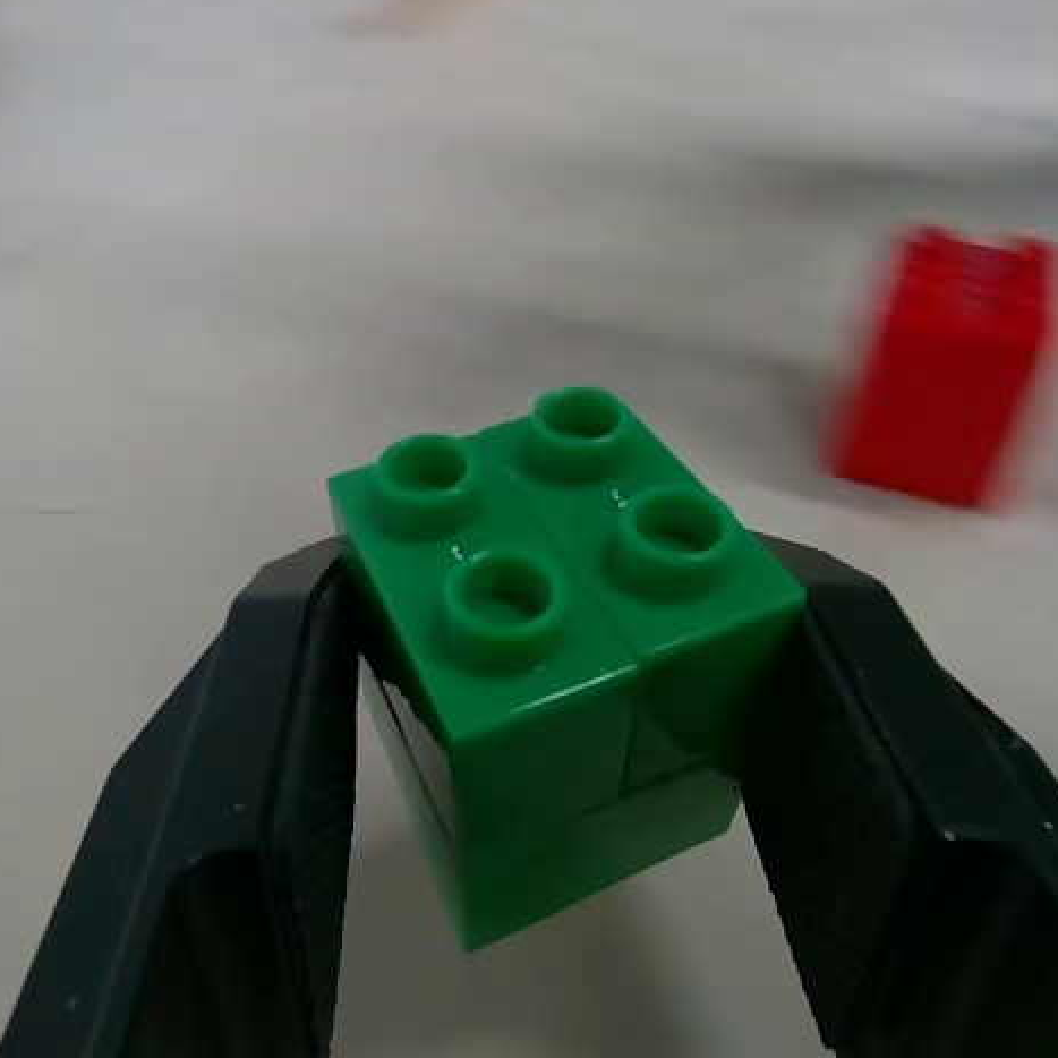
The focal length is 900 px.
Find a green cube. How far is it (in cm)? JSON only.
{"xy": [556, 626], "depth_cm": 7.0}
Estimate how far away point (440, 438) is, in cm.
8.9
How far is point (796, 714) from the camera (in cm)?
7.4
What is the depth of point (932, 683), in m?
0.066
